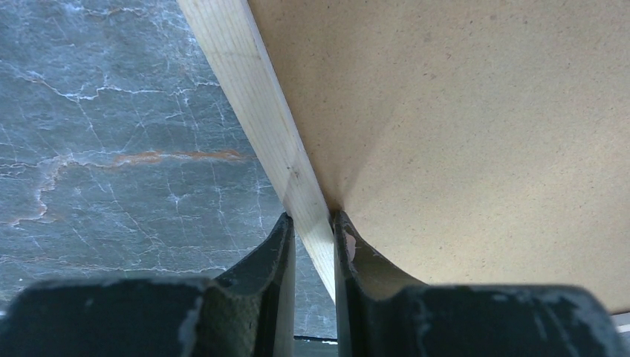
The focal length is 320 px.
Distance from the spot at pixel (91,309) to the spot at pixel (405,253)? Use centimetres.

I get 16.3 cm.

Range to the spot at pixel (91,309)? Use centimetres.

Approximately 3.2 cm.

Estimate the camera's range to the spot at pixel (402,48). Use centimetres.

Maybe 10.7 cm.

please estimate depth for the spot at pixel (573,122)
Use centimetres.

Maybe 12.7 cm.

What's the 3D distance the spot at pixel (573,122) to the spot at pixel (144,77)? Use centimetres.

roughly 16.4 cm

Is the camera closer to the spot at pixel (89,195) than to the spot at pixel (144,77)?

no

